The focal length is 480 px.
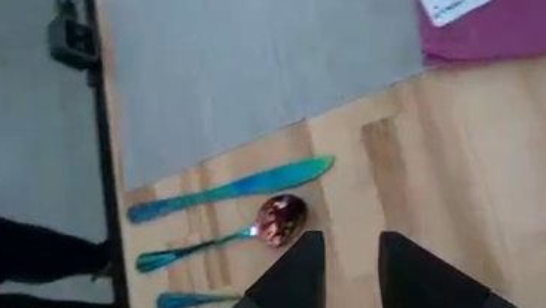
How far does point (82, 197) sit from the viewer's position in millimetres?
1716

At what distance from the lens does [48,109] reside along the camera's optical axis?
190.0 cm

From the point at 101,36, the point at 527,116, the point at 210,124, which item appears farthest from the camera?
the point at 101,36

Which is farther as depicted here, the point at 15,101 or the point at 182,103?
the point at 15,101

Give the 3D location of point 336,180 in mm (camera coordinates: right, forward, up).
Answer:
(55, 407, -23)

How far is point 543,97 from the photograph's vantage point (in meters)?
0.34

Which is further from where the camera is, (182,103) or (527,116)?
(182,103)

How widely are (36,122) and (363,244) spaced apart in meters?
1.82

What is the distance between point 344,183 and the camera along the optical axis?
1.323 feet

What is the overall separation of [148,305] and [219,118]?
195 millimetres

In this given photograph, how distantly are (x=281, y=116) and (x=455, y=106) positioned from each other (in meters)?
0.15

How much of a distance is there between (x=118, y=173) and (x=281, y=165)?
196mm

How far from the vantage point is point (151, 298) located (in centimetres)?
47.4

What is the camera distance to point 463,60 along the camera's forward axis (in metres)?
0.38

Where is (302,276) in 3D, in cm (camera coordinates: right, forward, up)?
(0.5, 8.0, -2.0)

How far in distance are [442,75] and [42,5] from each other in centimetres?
204.7

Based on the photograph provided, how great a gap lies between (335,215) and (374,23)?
0.559 feet

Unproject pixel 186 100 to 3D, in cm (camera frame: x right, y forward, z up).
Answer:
(-8.7, 50.3, 5.4)

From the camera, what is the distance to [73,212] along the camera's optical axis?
5.646ft

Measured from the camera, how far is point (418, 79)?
0.39 metres

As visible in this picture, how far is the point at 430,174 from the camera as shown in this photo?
0.37 m

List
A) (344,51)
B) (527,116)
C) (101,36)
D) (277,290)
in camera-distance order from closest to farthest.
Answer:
(277,290), (527,116), (344,51), (101,36)
